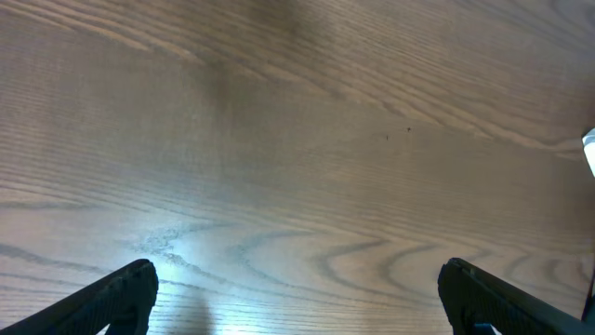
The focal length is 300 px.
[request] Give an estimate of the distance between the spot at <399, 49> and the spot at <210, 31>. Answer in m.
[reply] 0.261m.
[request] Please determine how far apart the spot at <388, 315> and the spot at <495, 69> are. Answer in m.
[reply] 0.423m.
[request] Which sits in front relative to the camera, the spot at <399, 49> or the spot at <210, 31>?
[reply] The spot at <210, 31>.
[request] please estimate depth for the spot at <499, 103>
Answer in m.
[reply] 0.490m.
